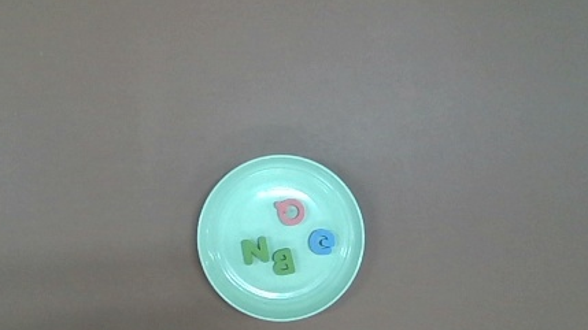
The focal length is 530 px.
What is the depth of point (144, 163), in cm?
65.4
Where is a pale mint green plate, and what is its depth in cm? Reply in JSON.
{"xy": [278, 222], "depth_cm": 64.9}
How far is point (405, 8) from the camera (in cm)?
64.2
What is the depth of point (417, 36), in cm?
64.3
